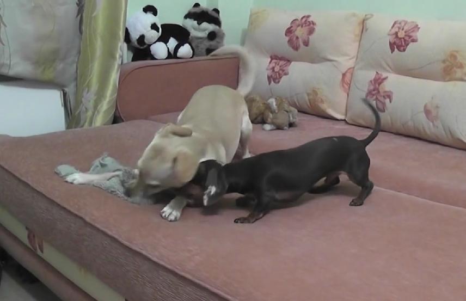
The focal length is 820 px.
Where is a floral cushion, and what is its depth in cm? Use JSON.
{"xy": [305, 56], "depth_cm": 469.3}
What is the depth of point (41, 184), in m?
3.439
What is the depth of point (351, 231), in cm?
310.0
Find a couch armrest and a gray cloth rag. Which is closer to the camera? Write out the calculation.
Couch armrest: pixel (169, 83), depth ≈ 459.9 cm
Gray cloth rag: pixel (114, 182), depth ≈ 340.5 cm
Depths: 340.5 < 459.9
Closer: gray cloth rag
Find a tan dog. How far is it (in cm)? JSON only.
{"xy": [194, 139], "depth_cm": 334.7}
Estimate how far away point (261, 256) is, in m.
2.916
